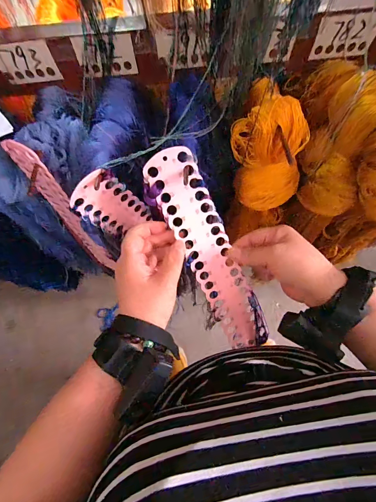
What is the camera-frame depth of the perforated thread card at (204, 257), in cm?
36.0
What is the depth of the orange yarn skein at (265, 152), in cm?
39.6
